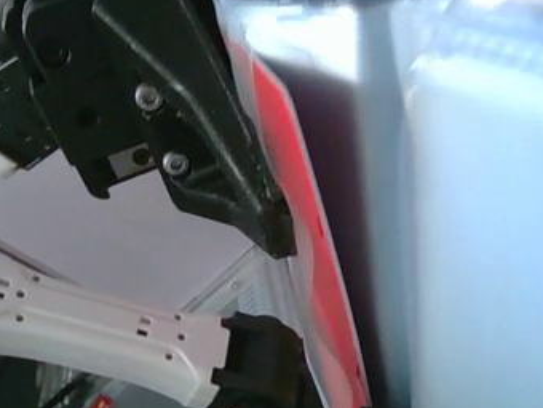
**I'd like the distance from the camera to point (x=208, y=276). Measure in mm. Digits only.**
852

**In terms of distance from the camera, does point (x=154, y=240) exceed point (x=106, y=172)?**
yep

**Going by depth from the camera, is point (x=50, y=376) the nearer one relative to point (x=142, y=71)?**
nope

**For the log: distance between point (x=50, y=376) and point (x=208, y=276)? Measure in mm. Digits only.**
431

**Tell me how far into the scene point (x=489, y=236) sits, measured from the camera. Measure in mm. Digits only.**
62

**I'd like the distance from the camera to point (x=31, y=23). Measure in mm. Digits only.**
160

